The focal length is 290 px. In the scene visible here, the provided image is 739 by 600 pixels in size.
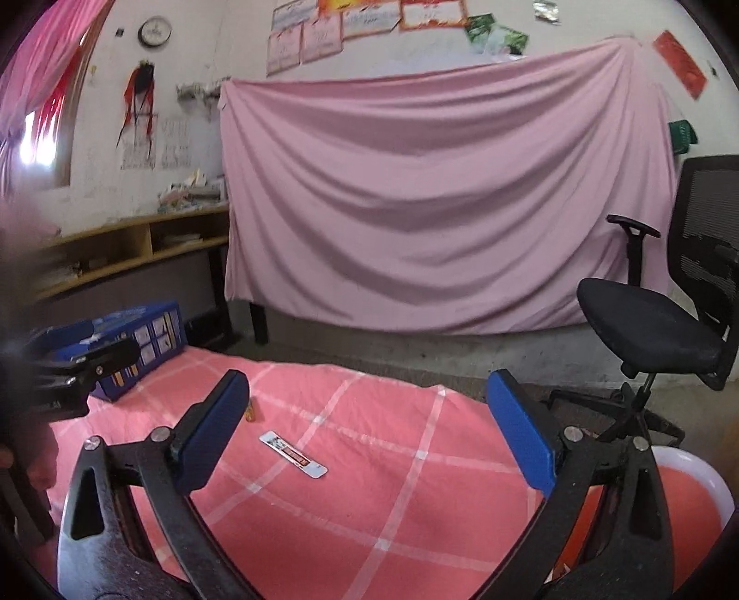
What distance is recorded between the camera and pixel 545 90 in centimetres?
61.0

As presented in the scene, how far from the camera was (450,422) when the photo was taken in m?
0.246

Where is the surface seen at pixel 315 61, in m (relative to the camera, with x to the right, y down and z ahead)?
(-0.210, -0.989, 0.892)

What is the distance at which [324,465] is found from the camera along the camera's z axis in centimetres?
19.8

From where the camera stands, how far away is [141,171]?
0.877 m

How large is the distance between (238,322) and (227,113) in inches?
42.51

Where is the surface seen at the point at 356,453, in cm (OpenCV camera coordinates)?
(-0.7, 13.5, 21.2)

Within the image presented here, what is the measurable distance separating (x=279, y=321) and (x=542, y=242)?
46.50 inches

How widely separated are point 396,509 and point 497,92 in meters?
1.046

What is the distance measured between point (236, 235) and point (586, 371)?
155.9cm

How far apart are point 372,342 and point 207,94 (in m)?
1.518

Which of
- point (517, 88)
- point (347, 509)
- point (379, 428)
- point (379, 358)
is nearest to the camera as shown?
point (347, 509)

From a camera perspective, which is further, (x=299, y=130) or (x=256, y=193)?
(x=256, y=193)

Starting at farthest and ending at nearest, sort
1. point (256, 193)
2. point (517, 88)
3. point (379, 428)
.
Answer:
point (256, 193), point (517, 88), point (379, 428)

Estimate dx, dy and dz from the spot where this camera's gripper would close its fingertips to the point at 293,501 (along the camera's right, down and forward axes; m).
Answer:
(-0.052, 0.111, 0.028)

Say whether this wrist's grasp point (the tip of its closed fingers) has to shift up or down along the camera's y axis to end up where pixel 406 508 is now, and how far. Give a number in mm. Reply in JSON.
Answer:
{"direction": "down", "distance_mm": 112}

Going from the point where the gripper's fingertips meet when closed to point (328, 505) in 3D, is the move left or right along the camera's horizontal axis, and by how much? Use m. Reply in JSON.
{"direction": "left", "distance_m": 0.026}

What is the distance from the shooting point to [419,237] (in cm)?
92.2

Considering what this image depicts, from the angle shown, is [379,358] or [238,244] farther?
[379,358]

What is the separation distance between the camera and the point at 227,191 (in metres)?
1.101

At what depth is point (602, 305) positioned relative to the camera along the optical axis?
19.32 inches

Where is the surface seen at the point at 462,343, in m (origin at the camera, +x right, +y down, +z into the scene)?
(0.380, 0.193, 1.043)

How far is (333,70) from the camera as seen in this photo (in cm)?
88.5

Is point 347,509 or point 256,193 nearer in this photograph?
point 347,509

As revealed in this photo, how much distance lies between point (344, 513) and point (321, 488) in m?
0.030

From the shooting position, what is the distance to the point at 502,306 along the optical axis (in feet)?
2.801

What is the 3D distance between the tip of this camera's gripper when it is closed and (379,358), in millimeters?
1098
